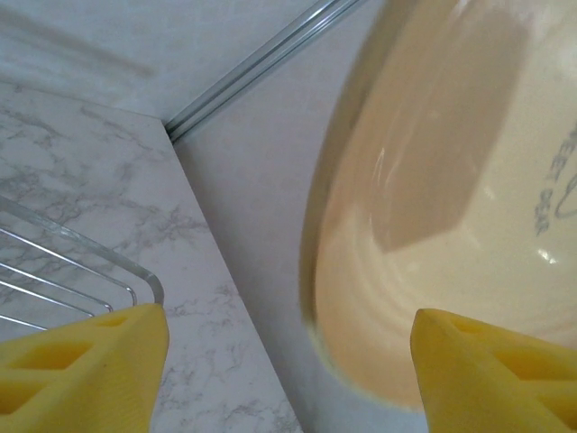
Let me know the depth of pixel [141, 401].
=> Maybe 80 millimeters.
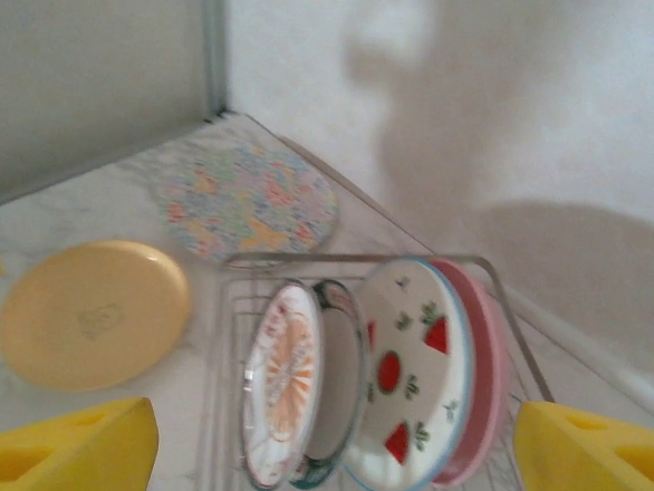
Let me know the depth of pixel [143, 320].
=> Maybe 506 millimeters.
